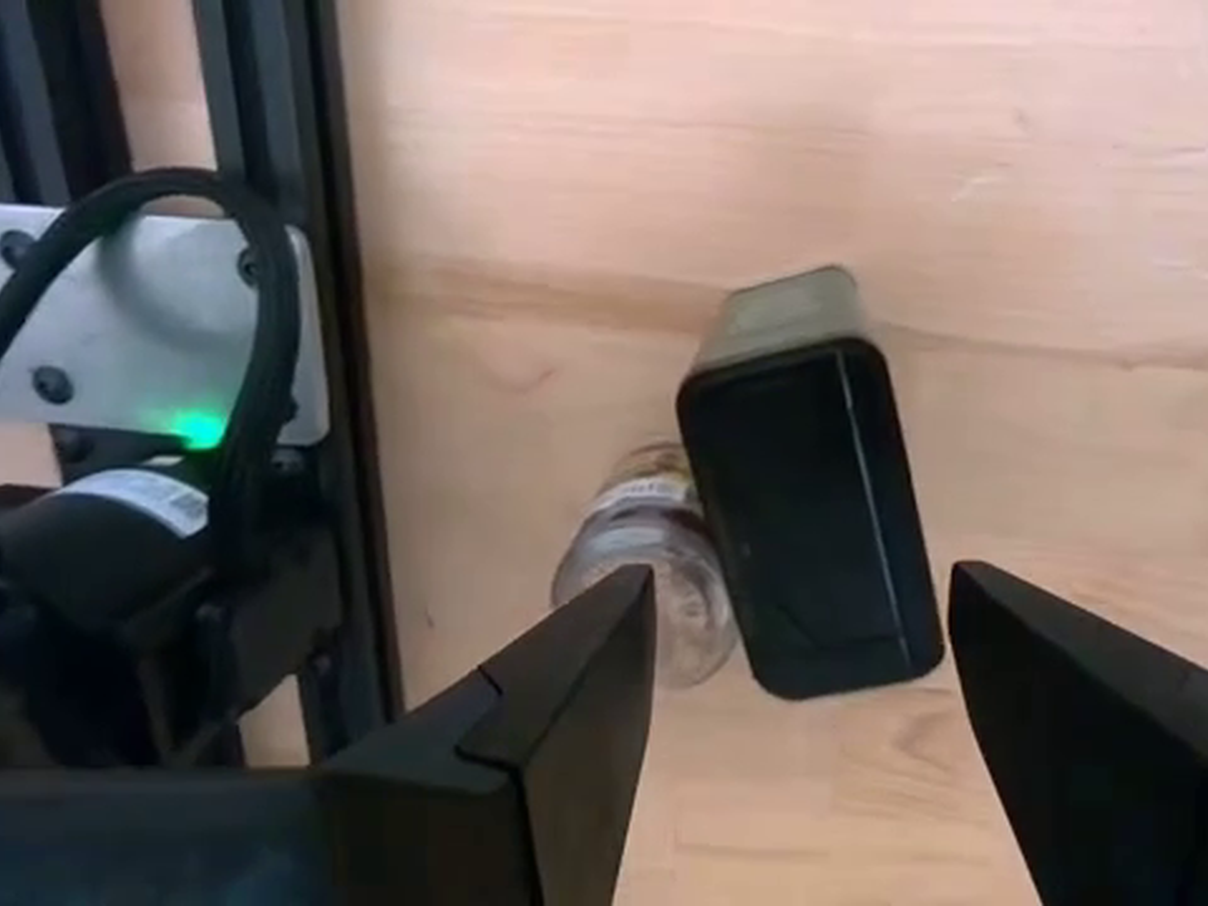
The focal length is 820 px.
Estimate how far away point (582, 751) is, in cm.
7.7
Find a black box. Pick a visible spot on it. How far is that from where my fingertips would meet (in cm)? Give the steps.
Where the fingertips would meet: pixel (792, 603), depth ≈ 11.0 cm
Black box: pixel (811, 514), depth ≈ 12.3 cm
Ahead = object depth − fingertip depth = 12.3 − 11.0 = 1.3 cm
Right of the fingertips ≈ 0.4 cm
Down from the fingertips ≈ -1.1 cm
Straight-line distance = √(ahead² + right² + down²) = √(1.3² + 0.4² + (-1.1)²) = 1.7 cm
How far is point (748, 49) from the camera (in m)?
0.173
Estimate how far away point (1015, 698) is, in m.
0.083
